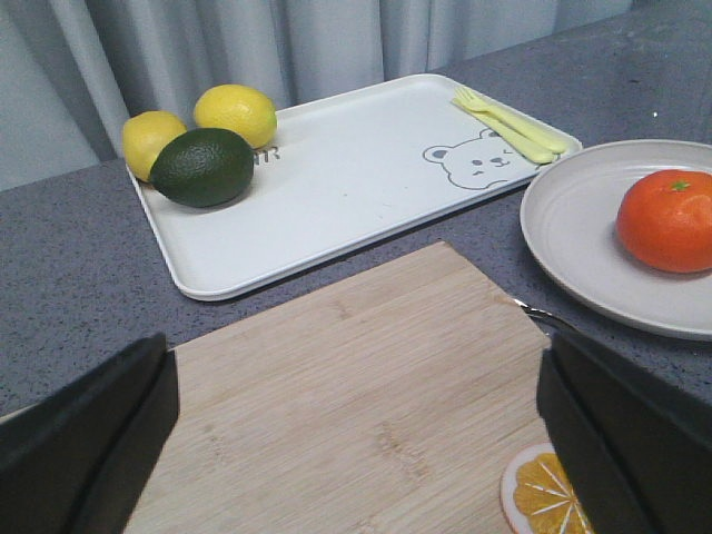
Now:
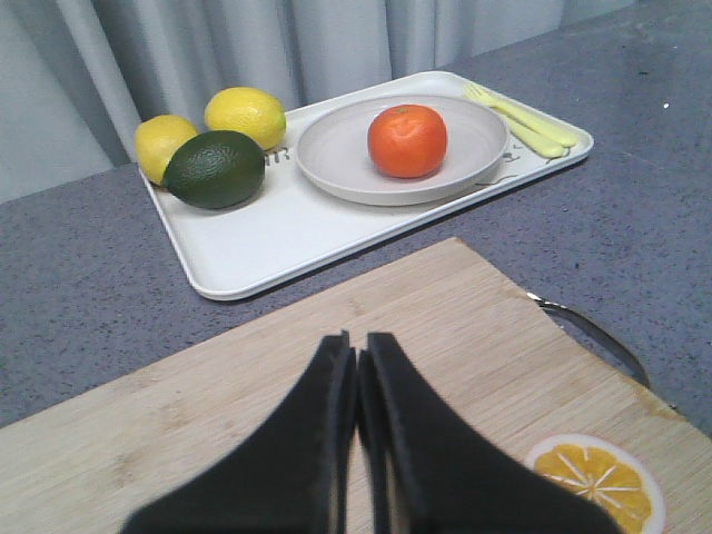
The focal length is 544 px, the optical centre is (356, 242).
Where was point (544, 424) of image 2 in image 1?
[527, 432]
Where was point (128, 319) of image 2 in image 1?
[109, 318]
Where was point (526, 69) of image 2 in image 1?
[518, 74]
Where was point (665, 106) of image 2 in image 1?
[654, 115]
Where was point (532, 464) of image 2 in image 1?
[514, 473]
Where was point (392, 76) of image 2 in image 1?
[384, 77]
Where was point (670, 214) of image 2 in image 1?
hidden
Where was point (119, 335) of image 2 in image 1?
[99, 334]
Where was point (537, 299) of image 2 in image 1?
[524, 306]
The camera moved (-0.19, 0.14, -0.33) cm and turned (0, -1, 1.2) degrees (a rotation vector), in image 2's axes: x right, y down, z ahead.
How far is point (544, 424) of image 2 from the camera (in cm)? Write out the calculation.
Match in image 1: (527, 432)
Lens distortion: small
With the camera's turn undone = (527, 432) rotated by (0, 1, -1.2) degrees = (541, 429)
Parallax in y = 429 - 424 = 5 px, too small to triangulate
Depth ~ 27.1 cm
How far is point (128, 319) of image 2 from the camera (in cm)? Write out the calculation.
Match in image 1: (109, 318)
Lens distortion: small
With the camera's turn undone = (109, 318) rotated by (0, 1, -1.2) degrees = (122, 322)
Parallax in x = 122 - 128 = -6 px, too small to triangulate
Depth ~ 38.6 cm
